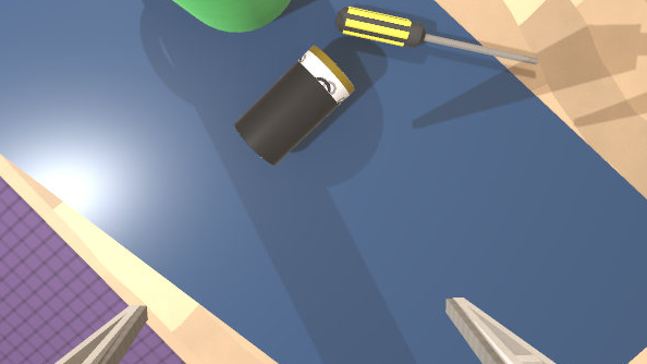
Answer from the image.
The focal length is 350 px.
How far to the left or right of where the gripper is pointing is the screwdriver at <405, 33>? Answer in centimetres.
right 6.0
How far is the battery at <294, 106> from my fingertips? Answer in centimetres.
10.6
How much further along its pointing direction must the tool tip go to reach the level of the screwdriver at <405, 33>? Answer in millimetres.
109
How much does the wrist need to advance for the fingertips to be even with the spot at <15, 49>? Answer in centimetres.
12.8
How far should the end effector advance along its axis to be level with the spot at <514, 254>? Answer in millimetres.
122
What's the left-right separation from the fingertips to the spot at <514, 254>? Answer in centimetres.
right 14.1
